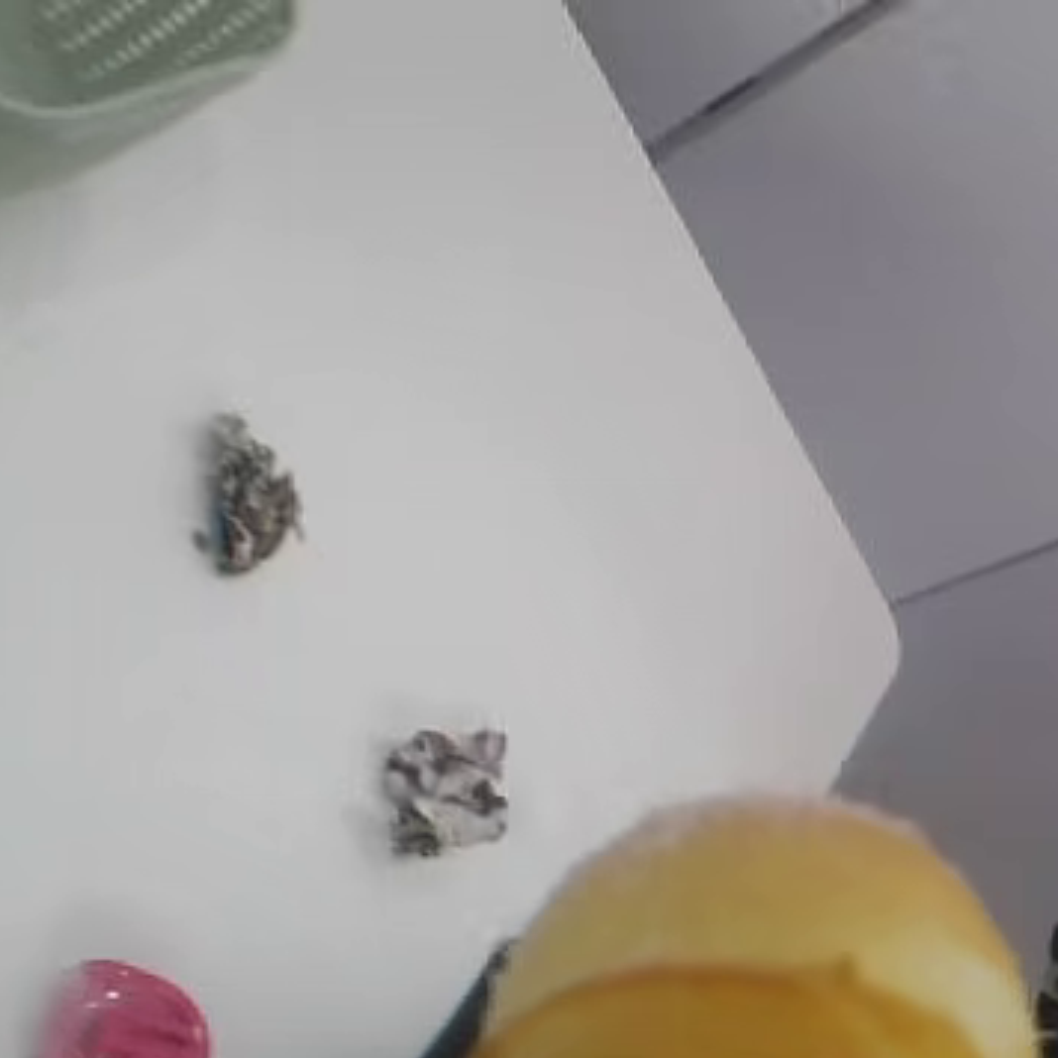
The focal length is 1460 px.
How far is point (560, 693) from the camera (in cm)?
56.8
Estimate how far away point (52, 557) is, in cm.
41.0
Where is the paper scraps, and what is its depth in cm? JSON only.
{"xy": [450, 792], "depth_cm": 49.0}
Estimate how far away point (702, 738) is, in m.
0.637
